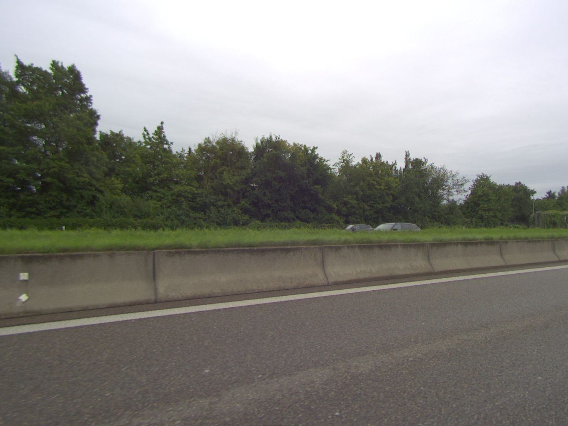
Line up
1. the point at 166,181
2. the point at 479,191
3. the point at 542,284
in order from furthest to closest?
1. the point at 479,191
2. the point at 166,181
3. the point at 542,284

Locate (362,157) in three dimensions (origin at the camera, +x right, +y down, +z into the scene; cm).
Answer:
(1179, -810, 5273)

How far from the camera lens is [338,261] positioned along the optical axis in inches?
309

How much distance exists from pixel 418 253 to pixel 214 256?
18.4 ft

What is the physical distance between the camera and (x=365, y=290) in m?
6.86

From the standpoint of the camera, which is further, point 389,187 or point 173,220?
point 389,187

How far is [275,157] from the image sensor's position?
40.9 meters

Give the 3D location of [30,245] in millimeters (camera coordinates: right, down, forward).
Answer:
(-3772, 471, 5200)

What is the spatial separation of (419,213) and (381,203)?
28.2 feet

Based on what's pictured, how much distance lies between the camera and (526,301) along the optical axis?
249 inches

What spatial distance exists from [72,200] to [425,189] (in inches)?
2055

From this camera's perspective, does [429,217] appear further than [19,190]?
Yes

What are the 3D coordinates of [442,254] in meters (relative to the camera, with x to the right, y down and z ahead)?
(4.43, 1.11, 9.75)

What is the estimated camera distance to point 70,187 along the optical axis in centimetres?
3164

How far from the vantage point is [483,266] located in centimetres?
1038

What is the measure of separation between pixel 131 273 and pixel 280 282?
2.70 metres

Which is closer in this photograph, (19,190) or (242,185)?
(19,190)

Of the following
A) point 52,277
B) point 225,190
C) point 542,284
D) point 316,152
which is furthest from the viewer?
point 316,152

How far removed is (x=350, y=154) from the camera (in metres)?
51.4

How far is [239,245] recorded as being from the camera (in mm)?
6767

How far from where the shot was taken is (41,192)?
3368 centimetres

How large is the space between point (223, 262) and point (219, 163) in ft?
117

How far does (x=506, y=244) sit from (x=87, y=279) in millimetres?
11992
